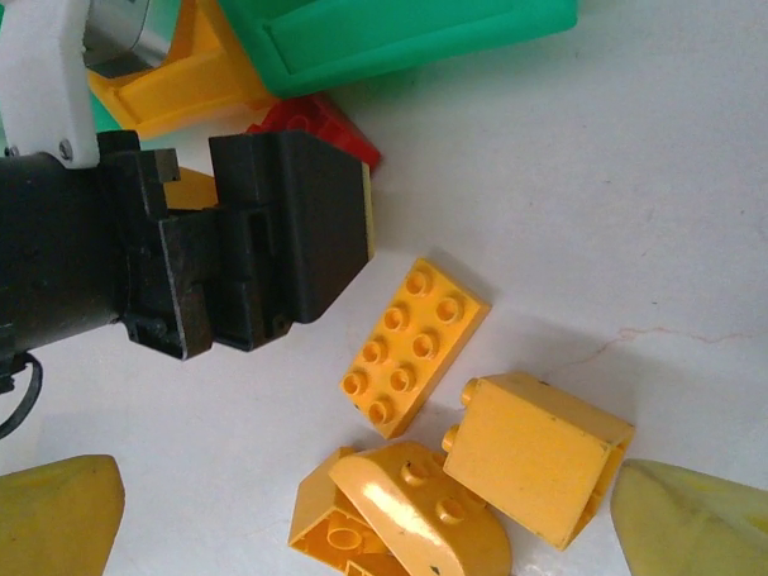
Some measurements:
From the camera's view, would pushing the yellow block at (537, 456) on its right side make it slide toward the curved yellow lego at (414, 519)?
Answer:
yes
Taking horizontal pixel position as a number rising toward the right, does the yellow block at (537, 456) score lower than the curved yellow lego at (414, 519)?
Answer:
no
